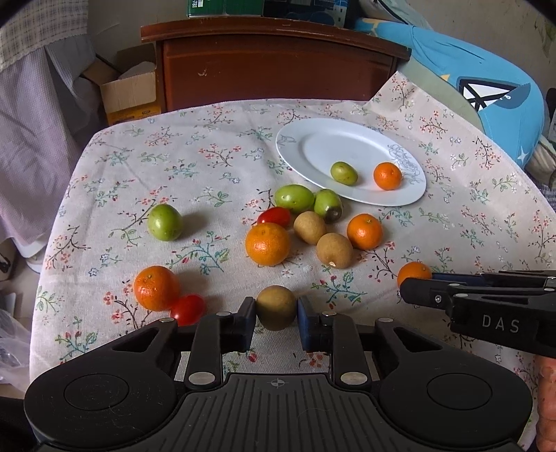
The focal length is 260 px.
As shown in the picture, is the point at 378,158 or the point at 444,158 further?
the point at 444,158

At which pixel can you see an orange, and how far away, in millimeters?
[156,287], 153 millimeters

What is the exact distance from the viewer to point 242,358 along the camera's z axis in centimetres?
15.2

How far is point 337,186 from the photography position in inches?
10.40

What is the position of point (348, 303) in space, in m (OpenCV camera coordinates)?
(0.052, 0.047, 0.186)

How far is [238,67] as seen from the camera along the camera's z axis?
35.2 cm

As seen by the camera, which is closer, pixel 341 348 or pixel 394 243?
pixel 341 348

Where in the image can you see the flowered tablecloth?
(215, 163)

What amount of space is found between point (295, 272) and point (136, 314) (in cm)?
12.5

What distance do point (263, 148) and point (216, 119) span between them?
0.118 m

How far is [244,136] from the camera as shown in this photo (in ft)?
1.090

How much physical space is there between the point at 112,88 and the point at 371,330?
0.590m

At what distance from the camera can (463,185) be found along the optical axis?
0.336 metres

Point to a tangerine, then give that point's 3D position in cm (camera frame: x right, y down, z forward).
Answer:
[387, 176], at (12.1, -7.2, 26.7)

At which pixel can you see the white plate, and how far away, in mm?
(312, 139), 342 mm

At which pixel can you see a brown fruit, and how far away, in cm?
(276, 308), 14.1 cm

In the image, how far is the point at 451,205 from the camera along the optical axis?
293 mm

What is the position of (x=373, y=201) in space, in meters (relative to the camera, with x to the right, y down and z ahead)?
(0.096, -0.040, 0.253)

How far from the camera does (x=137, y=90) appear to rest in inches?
16.15

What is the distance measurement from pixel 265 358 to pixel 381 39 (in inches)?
20.61

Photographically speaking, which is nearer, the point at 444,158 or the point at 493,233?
the point at 493,233

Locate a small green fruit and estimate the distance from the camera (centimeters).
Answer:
(344, 173), 26.5 centimeters

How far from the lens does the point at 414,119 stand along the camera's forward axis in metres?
0.409
